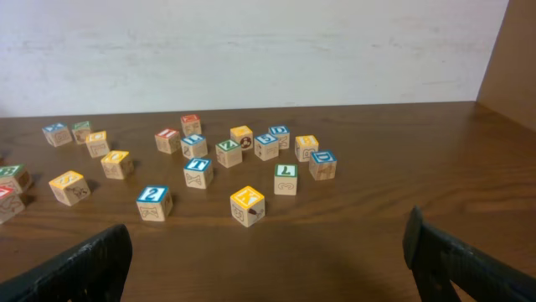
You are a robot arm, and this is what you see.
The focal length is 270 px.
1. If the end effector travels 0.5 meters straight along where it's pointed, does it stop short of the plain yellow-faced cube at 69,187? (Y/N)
N.
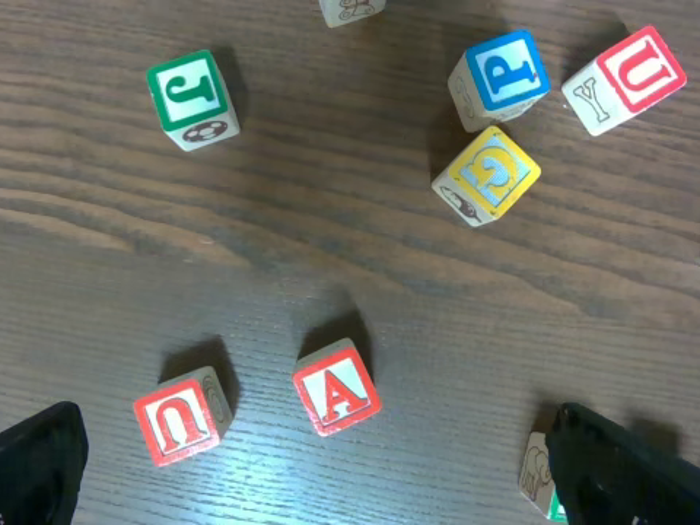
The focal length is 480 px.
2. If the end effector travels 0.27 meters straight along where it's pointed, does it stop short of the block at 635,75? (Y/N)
N.
